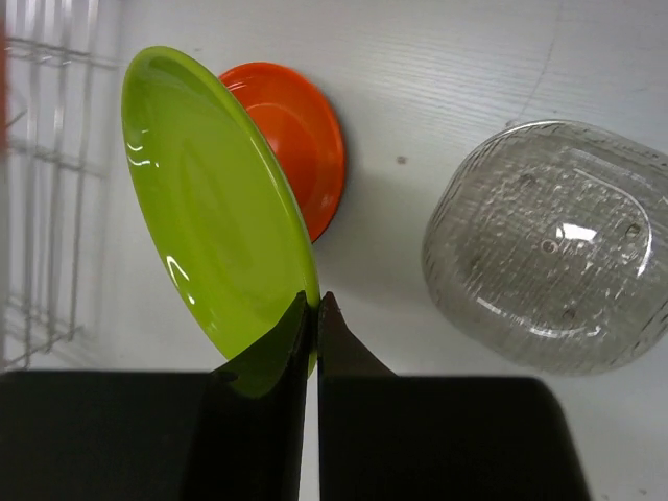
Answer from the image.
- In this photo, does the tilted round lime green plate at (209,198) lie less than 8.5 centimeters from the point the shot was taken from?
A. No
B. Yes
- A.
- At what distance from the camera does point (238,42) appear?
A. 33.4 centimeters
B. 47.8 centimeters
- A.
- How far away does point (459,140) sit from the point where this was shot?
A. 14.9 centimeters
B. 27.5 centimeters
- B.
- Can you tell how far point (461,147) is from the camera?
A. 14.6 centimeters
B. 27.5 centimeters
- B.
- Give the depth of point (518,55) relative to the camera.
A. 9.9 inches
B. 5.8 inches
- A.
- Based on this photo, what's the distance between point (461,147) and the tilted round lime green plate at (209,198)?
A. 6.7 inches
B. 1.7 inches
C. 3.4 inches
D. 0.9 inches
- A.
